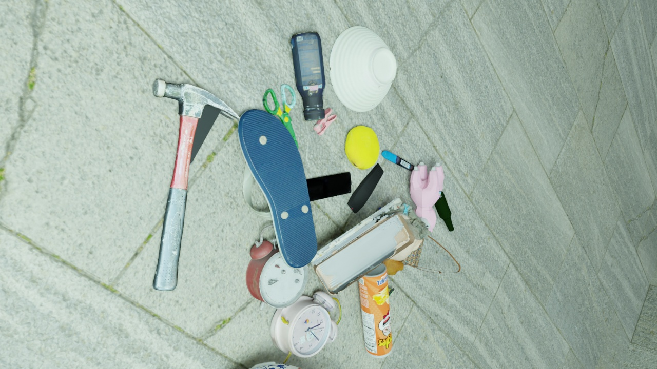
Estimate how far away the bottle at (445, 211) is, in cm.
120.8
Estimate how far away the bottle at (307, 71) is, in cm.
87.7
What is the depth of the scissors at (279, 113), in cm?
88.3
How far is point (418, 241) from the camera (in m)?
1.015
